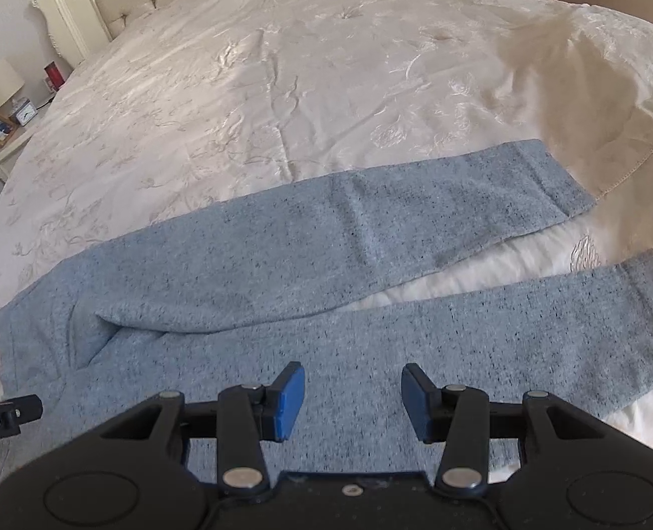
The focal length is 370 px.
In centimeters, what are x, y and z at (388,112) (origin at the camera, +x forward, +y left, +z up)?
(53.2, -9.3, 23.7)

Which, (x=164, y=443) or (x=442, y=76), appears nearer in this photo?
(x=164, y=443)

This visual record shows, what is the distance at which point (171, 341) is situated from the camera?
0.372 metres

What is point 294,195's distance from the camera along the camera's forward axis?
46.0cm

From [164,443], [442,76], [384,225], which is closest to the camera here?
[164,443]

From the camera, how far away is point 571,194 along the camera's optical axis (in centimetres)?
37.4

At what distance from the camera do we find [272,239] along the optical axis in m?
0.431

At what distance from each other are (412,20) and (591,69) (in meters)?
0.486

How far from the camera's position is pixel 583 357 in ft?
0.907

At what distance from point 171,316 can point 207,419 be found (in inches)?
12.60

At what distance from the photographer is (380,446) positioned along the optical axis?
28.2cm

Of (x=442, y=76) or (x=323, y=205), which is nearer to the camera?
(x=323, y=205)

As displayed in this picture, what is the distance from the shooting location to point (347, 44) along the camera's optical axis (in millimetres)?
720

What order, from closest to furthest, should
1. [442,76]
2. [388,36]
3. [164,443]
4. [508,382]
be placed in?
[164,443]
[508,382]
[442,76]
[388,36]

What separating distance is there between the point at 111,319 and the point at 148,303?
49 mm

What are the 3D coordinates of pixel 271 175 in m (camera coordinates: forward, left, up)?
(0.499, 0.077, 0.124)

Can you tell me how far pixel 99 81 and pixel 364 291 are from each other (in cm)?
132.8

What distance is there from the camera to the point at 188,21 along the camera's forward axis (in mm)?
1123

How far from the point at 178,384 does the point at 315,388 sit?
149mm

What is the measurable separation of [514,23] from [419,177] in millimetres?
557

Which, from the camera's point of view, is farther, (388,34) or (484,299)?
(388,34)

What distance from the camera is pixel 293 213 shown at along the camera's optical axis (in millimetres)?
446

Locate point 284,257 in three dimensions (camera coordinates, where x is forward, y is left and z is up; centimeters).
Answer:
(41.3, 4.7, 0.8)
